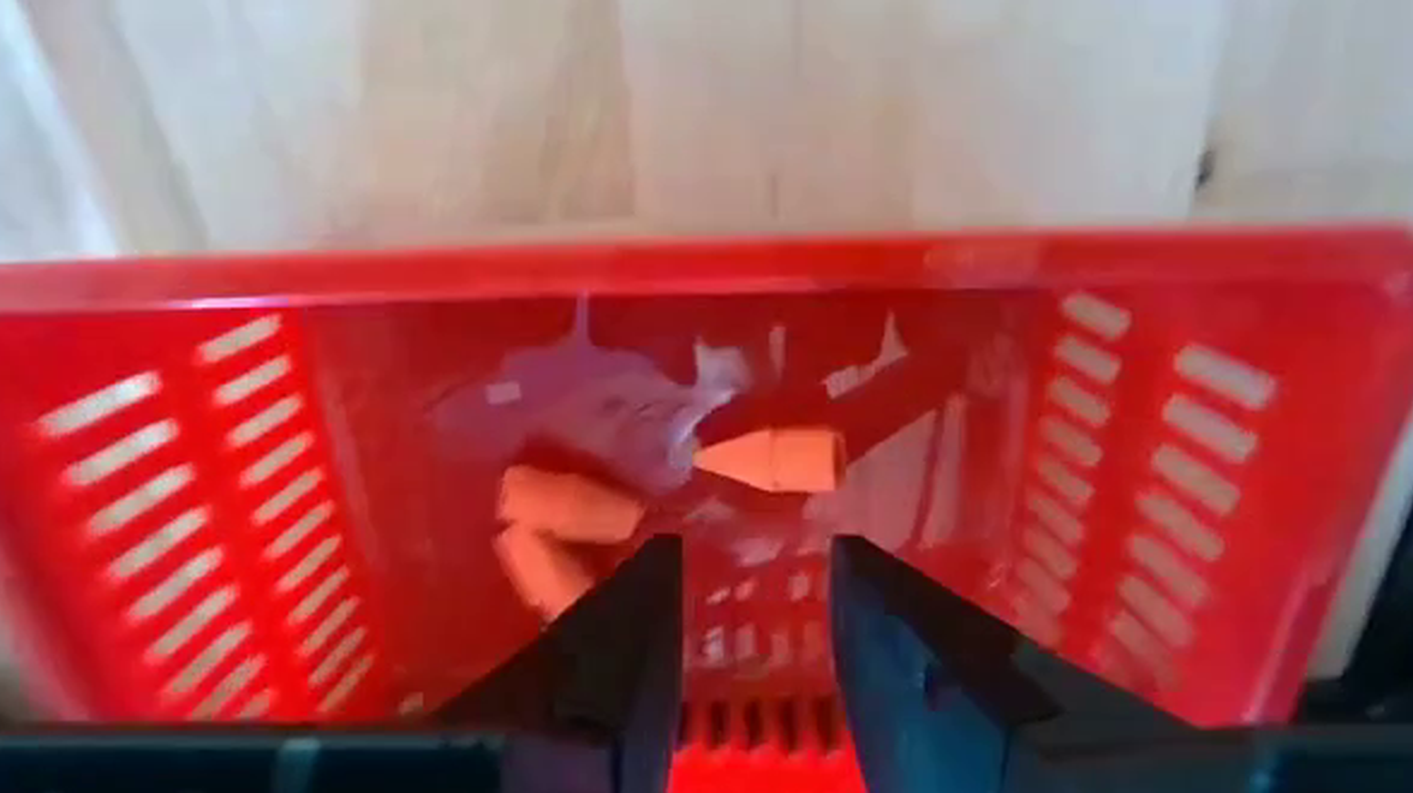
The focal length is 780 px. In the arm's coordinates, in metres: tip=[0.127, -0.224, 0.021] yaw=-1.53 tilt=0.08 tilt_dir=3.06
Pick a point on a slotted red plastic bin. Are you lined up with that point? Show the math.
Slotted red plastic bin: pixel (140, 433)
Spot straight below the gripper: (756, 466)
Error right in the picture ~ -0.087 m
Error up in the picture ~ 0.020 m
Picture right, in the arm's axes = (cos(yaw), sin(yaw)) = (cos(-1.53), sin(-1.53)) = (0.041, -0.999)
Picture up, in the arm's axes = (-sin(yaw), cos(yaw)) = (0.999, 0.041)
Move = error right * picture right + error up * picture up = -0.087 * (0.041, -0.999) + 0.020 * (0.999, 0.041) = (0.016, 0.088) m
Goal = tip + move = (0.127, -0.224) + (0.016, 0.088) = (0.143, -0.136) m
Length of the move = sqrt(0.016**2 + 0.088**2) = 0.089 m
Lined up (within 0.02 m)? 0.089 >= 0.02, so no
